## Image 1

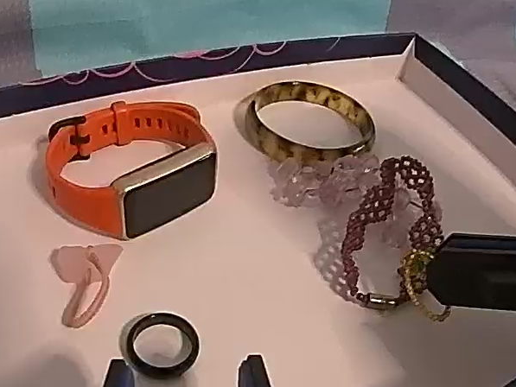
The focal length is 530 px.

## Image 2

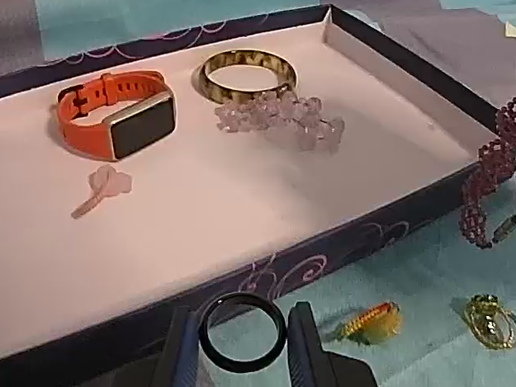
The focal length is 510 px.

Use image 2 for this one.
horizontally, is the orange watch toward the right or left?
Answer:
Left.
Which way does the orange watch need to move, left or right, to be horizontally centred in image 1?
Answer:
Right.
